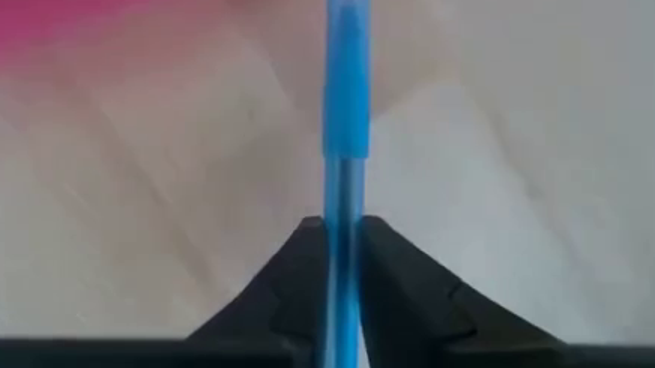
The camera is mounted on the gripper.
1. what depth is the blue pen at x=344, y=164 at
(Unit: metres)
About 0.111 m from the camera.
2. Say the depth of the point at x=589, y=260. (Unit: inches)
Depth: 6.5 in.
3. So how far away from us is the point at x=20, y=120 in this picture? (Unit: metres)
Its depth is about 0.130 m.
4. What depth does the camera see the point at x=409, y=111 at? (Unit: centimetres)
That's 15.0 cm.
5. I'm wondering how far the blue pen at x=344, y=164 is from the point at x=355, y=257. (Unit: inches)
Estimated: 0.9 in.
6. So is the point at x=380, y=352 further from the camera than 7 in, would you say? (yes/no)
No.
